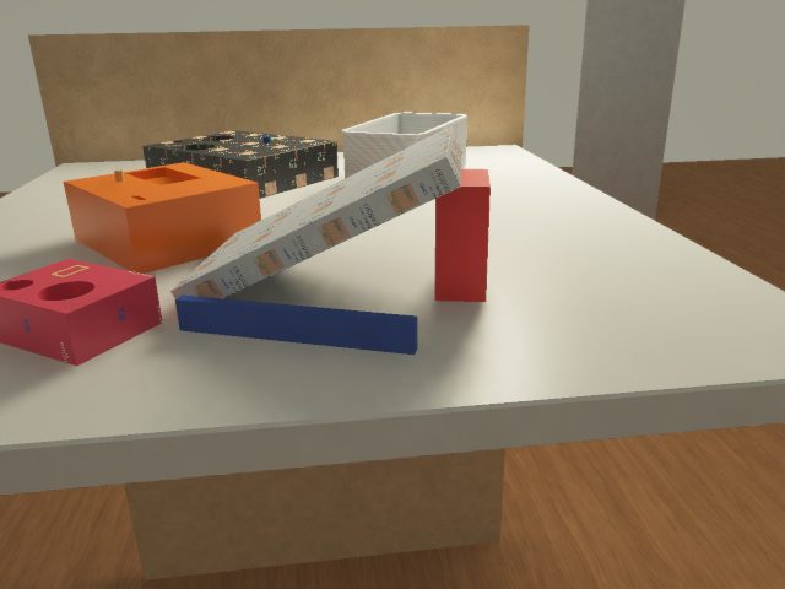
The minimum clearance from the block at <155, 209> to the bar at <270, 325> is 12.5 centimeters.
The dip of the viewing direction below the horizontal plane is 22 deg.
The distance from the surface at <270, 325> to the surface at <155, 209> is 19.1 centimeters.
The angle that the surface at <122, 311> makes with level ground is 90 deg.
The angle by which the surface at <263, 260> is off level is 90 deg.
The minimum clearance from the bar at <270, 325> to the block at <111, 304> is 1.9 centimeters.
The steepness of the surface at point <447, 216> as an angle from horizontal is 90 deg.
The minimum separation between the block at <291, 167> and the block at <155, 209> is 7.7 centimeters.
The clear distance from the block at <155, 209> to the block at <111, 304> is 6.2 centimeters.
